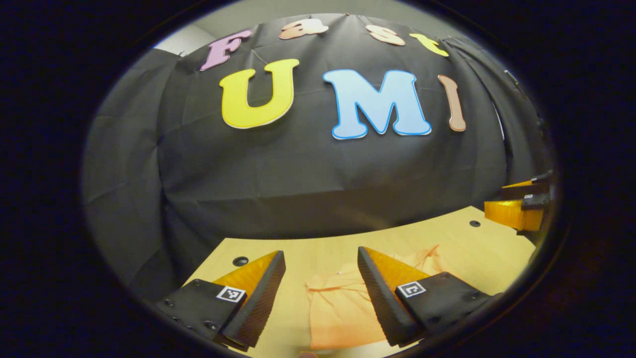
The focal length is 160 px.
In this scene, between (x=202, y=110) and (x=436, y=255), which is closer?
(x=436, y=255)

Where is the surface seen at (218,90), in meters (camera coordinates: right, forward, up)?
(-0.421, 0.460, 0.443)

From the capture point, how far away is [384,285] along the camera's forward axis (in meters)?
0.077

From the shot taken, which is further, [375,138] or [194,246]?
[194,246]

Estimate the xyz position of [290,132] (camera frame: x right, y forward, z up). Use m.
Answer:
(-0.086, 0.473, 0.182)

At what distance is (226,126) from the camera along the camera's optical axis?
1.572ft

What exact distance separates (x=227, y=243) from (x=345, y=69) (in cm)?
85.4

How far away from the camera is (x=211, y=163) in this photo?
1.662ft

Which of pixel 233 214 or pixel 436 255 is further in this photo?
pixel 233 214

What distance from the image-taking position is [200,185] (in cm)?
52.7

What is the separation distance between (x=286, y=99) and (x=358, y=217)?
20.23 inches

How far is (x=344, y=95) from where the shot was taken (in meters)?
0.435

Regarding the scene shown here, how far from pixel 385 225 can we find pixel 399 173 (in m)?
0.219

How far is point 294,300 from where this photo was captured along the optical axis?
0.267 metres

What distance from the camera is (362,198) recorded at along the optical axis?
0.503 meters

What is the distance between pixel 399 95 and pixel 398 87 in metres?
0.038

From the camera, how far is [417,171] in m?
0.486
